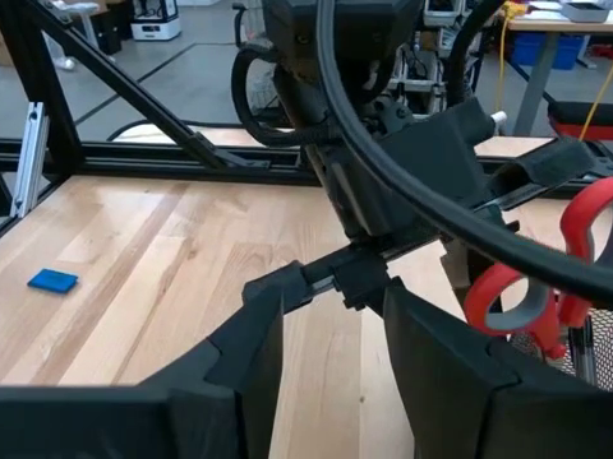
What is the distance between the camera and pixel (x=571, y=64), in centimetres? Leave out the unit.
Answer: 364.9
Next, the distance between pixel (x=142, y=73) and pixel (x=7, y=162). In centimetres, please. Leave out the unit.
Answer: 365.4
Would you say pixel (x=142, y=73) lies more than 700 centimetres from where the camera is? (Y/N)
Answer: N
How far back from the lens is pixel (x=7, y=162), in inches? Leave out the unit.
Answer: 23.3
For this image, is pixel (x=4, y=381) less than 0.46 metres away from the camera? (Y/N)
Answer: Y
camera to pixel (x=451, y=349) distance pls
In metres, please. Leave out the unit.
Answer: 0.071
